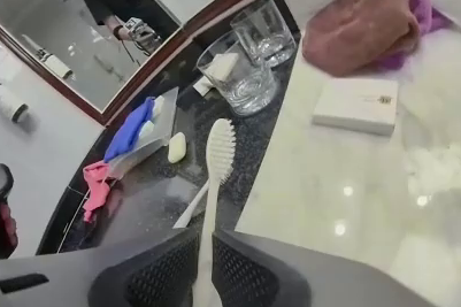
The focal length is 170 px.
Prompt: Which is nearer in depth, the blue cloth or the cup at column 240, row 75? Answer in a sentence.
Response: The cup is closer to the camera.

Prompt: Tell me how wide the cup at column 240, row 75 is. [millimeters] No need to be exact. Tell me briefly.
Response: 67 mm, roughly.

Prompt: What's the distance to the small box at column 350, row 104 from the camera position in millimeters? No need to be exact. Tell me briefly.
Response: 124 mm, roughly.

